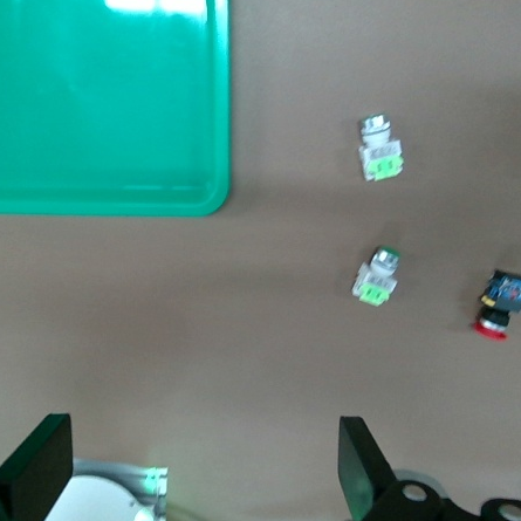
Query: Tell me the up/down offset of the green tray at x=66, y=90 relative to the end effector's line of sight in the wrist image. Answer in a sentence.
Result: Seen from the wrist camera, the green tray sits off the gripper axis vertically, at 20.7 centimetres up.
Query: Where does the green tray sit, left or right, with respect to the gripper? Answer in a sentence.
Result: With respect to the fingers, the green tray is located on the left.
Query: Along the gripper's pointing direction, would the green tray lie beyond a 50 centimetres advance? Yes or no?
Result: no
